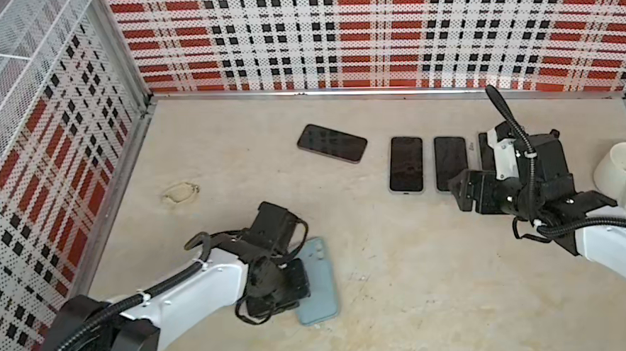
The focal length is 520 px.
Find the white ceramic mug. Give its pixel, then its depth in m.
(622, 174), 0.991 m
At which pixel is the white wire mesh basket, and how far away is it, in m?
(1, 81), 0.728 m
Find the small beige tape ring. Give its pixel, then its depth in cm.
(182, 192), 105.6 cm
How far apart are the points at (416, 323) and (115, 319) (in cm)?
54.0
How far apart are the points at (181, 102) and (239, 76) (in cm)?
15.2
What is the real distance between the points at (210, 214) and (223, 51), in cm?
38.9
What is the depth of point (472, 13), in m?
1.126
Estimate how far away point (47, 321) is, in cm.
91.5
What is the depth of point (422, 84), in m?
1.275
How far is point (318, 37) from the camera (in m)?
1.171
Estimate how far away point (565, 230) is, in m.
0.645
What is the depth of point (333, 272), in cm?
94.1
